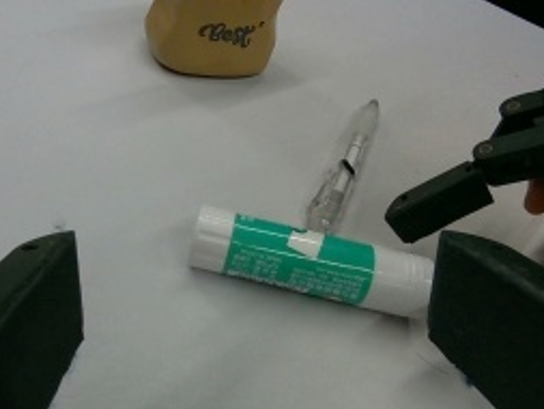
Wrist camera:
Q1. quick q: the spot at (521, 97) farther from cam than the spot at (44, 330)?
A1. Yes.

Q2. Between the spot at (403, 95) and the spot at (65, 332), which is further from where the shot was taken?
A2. The spot at (403, 95).

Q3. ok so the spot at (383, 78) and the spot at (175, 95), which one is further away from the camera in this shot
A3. The spot at (383, 78).

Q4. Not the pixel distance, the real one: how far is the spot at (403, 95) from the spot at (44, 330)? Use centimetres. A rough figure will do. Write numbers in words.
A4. Thirty-two centimetres.

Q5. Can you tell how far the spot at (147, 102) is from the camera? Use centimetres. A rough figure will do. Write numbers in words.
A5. Twenty-seven centimetres.

